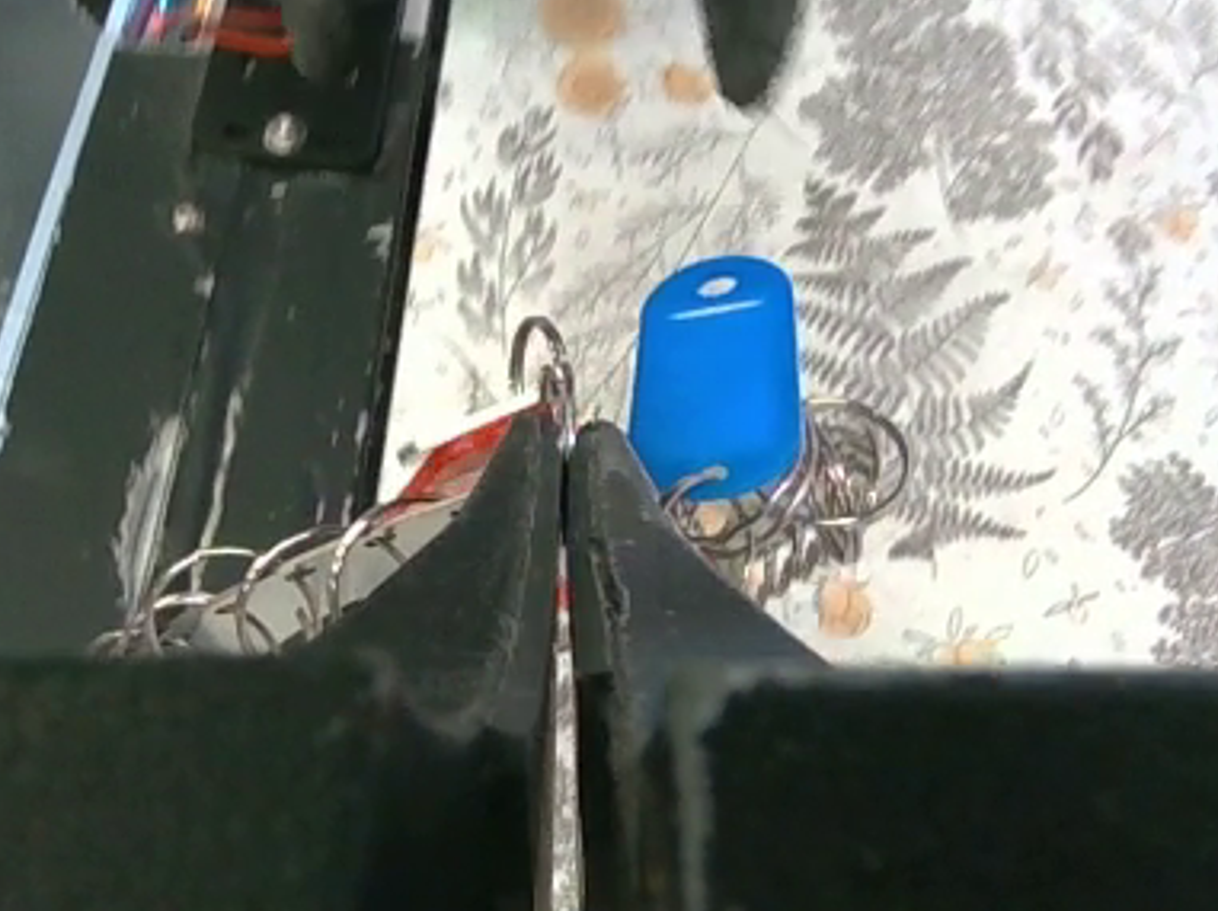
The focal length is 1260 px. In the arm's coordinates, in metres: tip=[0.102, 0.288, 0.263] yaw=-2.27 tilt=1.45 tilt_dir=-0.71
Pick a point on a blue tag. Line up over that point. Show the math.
Blue tag: pixel (714, 353)
Spot straight below the gripper: (508, 834)
Error right in the image ≈ 0.017 m
Error up in the image ≈ 0.013 m
Image right, in the arm's axes = (cos(yaw), sin(yaw)) = (cos(-2.27), sin(-2.27)) = (-0.644, -0.765)
Image up, in the arm's axes = (-sin(yaw), cos(yaw)) = (0.765, -0.644)
Move = error right · image right + error up · image up = 0.017 · (-0.644, -0.765) + 0.013 · (0.765, -0.644) = (-0.001, -0.021) m
New position = tip + move = (0.102, 0.288) + (-0.001, -0.021) = (0.101, 0.267) m
Distance to move = √((-0.001)² + (-0.021)²) = 0.021 m
Already lined up (within 0.02 m)? 0.021 ≥ 0.02, so no
